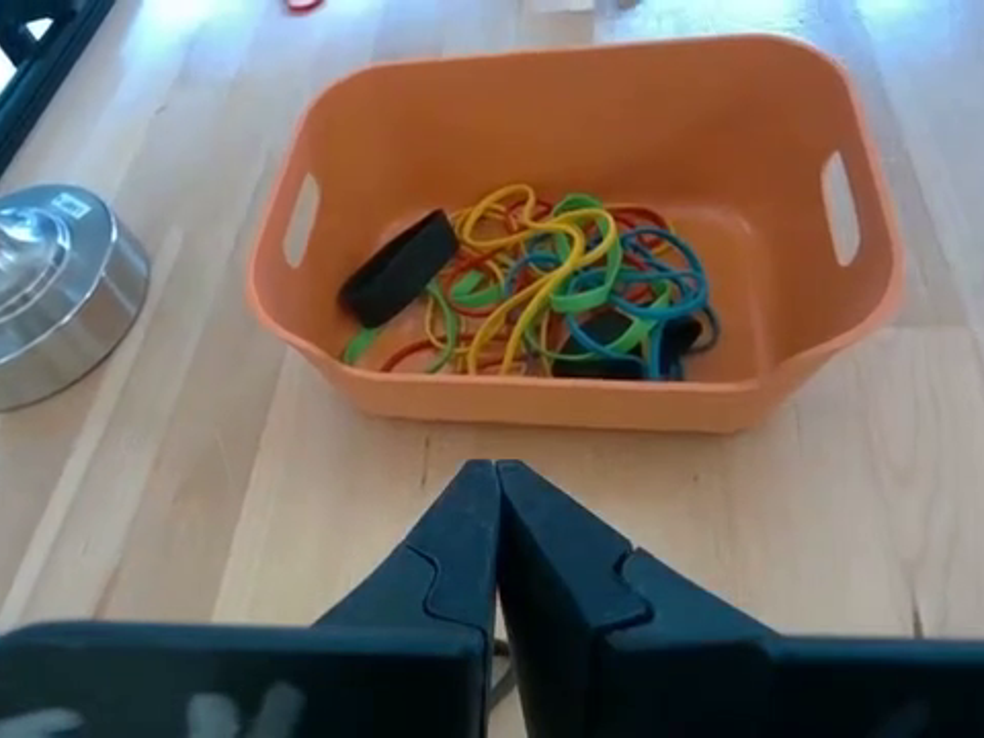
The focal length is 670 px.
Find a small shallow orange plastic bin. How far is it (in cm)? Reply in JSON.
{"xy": [695, 126], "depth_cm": 27.4}
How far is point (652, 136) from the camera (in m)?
0.281
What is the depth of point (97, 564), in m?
0.269
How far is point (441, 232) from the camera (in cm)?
29.9
